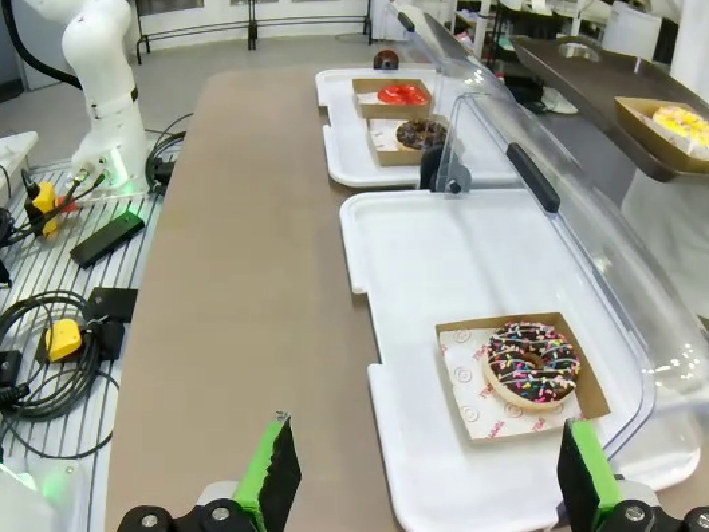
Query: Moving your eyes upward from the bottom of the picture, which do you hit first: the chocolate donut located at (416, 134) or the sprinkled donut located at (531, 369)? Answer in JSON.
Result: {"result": "the sprinkled donut"}
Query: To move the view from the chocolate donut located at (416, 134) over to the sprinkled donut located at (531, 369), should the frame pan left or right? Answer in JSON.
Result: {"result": "right"}
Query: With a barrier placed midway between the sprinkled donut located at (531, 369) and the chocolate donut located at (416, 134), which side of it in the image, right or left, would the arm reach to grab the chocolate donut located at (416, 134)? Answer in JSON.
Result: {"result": "left"}
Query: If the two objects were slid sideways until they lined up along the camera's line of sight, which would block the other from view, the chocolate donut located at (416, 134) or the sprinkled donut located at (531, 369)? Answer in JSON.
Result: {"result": "the sprinkled donut"}
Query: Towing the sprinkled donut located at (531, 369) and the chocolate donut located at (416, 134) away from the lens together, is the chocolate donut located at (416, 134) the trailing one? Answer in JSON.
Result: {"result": "no"}
